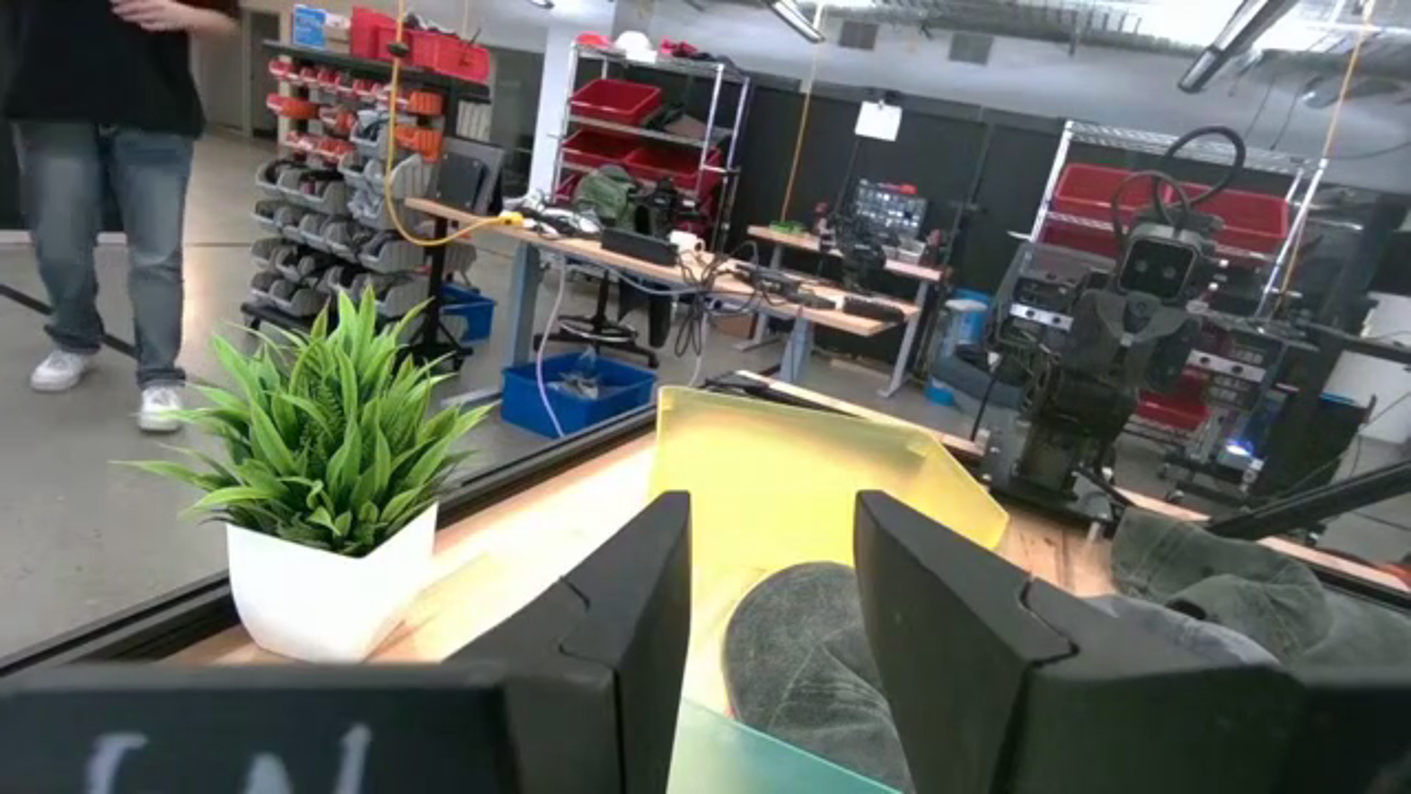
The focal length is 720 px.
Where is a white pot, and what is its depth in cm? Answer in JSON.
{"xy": [320, 603], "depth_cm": 31.8}
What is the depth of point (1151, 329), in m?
0.51
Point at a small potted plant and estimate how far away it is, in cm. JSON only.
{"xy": [320, 486], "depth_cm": 29.1}
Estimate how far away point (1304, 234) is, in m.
3.49
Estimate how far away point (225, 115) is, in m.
5.06
